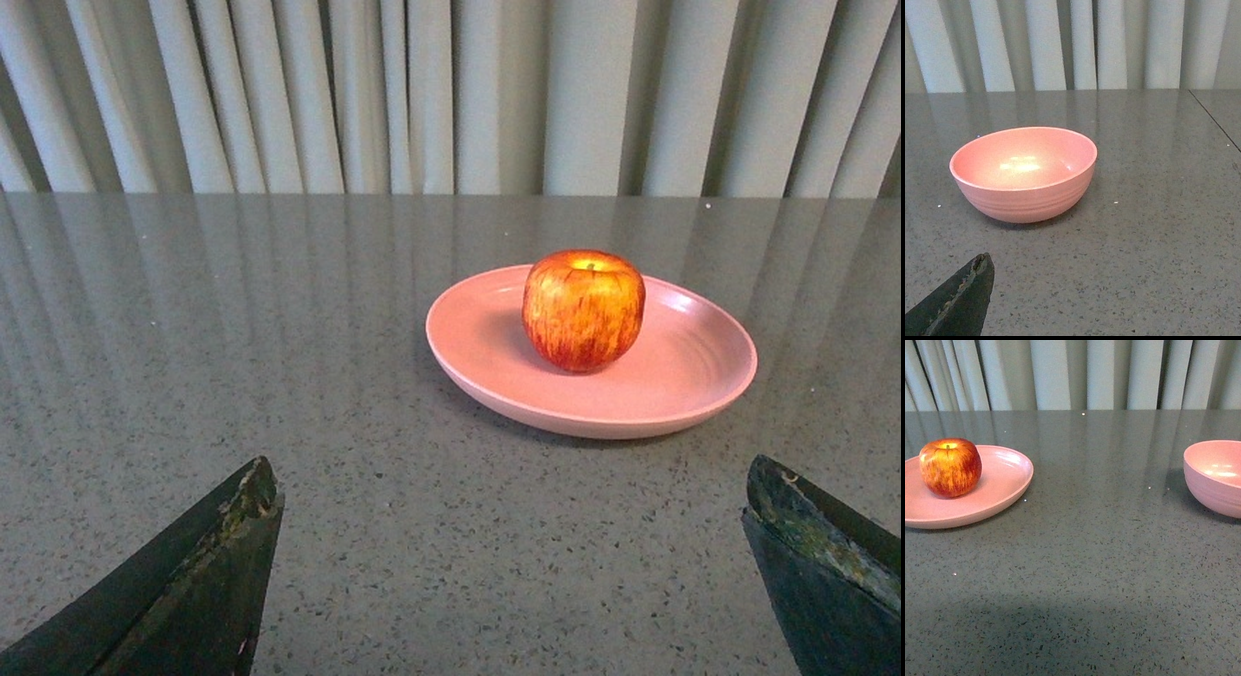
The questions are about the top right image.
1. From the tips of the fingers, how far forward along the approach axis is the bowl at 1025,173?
265 millimeters
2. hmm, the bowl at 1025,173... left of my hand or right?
Left
